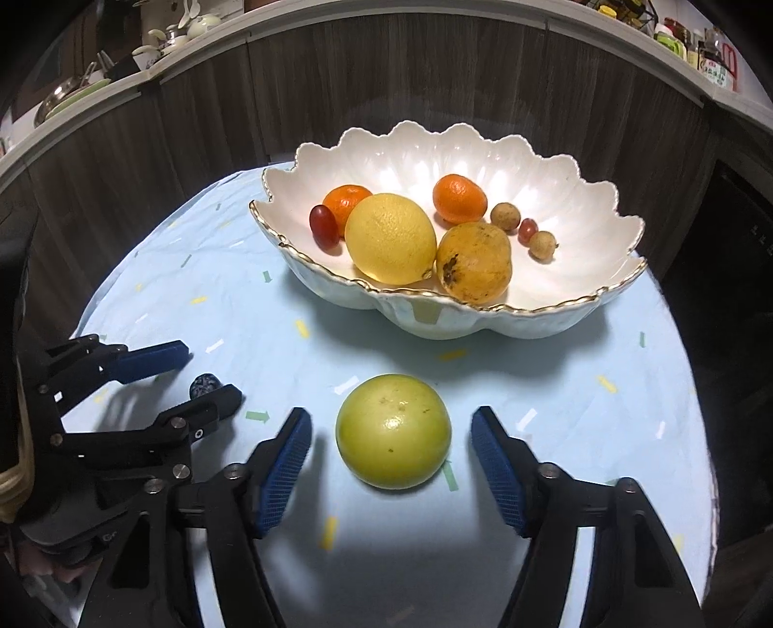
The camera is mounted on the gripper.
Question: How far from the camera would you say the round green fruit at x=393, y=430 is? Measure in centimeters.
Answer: Its depth is about 10.0cm.

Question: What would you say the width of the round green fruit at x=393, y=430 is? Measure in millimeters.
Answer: My estimate is 45mm.

